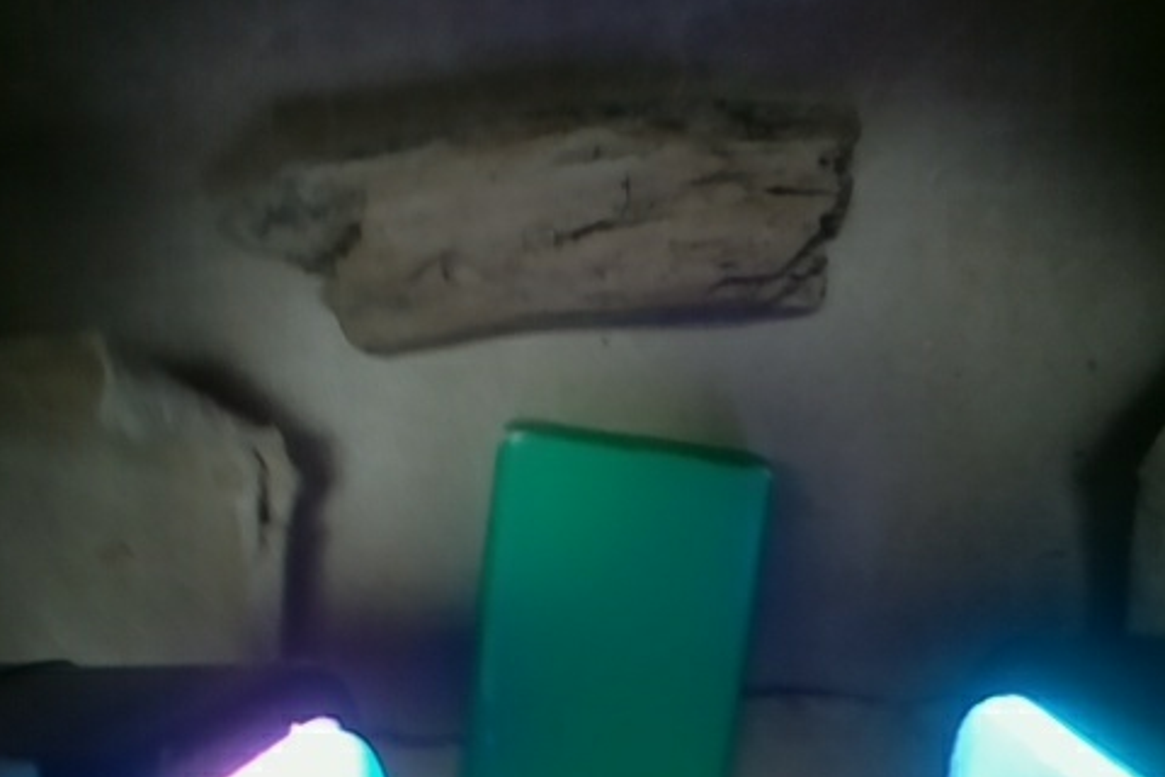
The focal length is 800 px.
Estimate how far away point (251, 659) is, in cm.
9.6
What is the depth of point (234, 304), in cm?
9.1
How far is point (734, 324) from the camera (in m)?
0.092
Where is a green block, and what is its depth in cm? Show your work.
Pixel: (624, 542)
Opposite edges: (476, 692), (731, 726)
Apparent size = √((731 − 476)² + (726 − 692)²) = 257 px
Physical size ≈ 2.7 cm
Distance from the camera = focal length × physical size / apparent size = 800 × 2.7 / 257 = 8.4 cm
